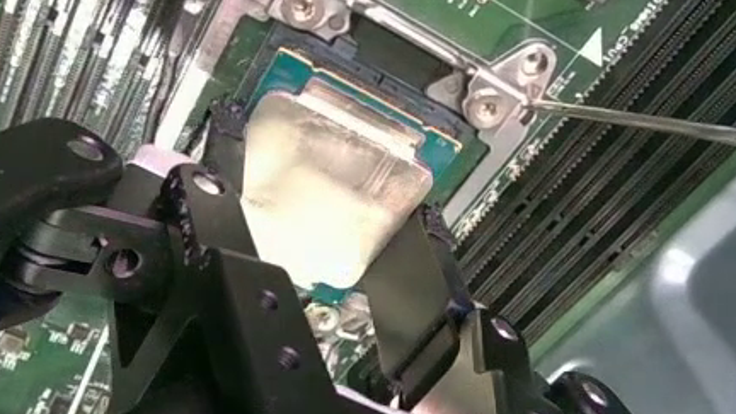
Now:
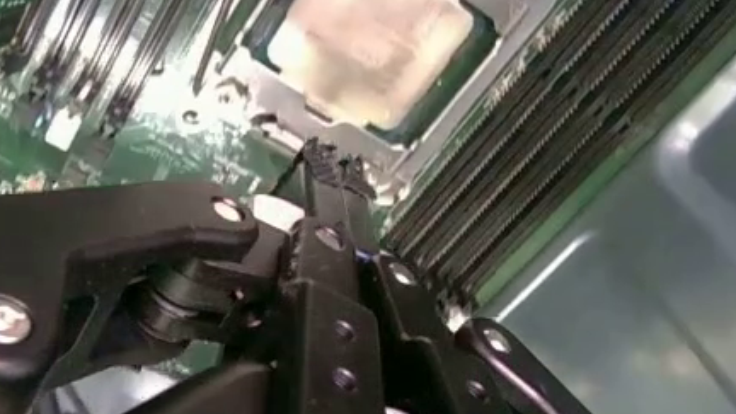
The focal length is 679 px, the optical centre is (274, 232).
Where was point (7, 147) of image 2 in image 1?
out of view
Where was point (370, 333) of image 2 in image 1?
on the gripper
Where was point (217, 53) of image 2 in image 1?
hidden
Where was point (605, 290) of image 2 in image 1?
out of view
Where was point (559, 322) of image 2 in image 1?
out of view
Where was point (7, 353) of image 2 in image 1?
on the gripper
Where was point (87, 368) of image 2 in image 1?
on the gripper
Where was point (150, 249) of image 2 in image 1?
on the gripper
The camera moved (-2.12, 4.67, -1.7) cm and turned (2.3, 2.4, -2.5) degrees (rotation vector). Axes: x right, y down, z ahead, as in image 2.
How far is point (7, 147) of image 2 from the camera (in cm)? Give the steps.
Match in image 1: out of view, so can't triangulate
Depth by eye ~ 20.1 cm
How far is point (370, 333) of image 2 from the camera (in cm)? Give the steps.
Match in image 1: it moves with the camera, so can't triangulate
Depth by eye ~ 9.6 cm
